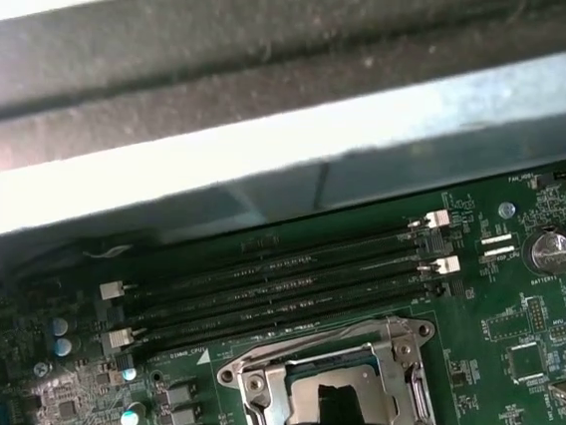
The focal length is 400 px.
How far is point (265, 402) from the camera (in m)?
0.178
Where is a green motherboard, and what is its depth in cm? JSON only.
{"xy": [496, 259], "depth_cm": 18.8}
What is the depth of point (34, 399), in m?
0.178
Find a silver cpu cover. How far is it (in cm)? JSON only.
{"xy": [372, 356], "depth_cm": 18.0}
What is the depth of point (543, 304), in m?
0.188
